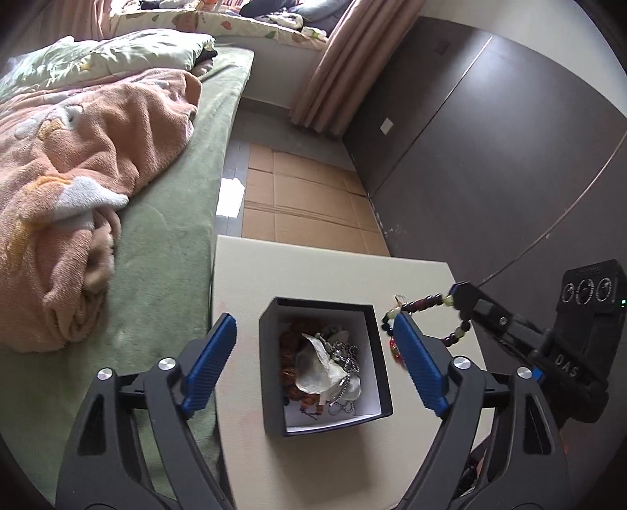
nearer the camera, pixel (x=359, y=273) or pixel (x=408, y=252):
pixel (x=359, y=273)
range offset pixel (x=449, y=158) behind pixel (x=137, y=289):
64.4 cm
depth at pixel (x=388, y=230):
116.5 cm
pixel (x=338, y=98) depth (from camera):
132.0 cm
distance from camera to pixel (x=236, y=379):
19.3 cm
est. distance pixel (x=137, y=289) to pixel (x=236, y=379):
13.3 cm
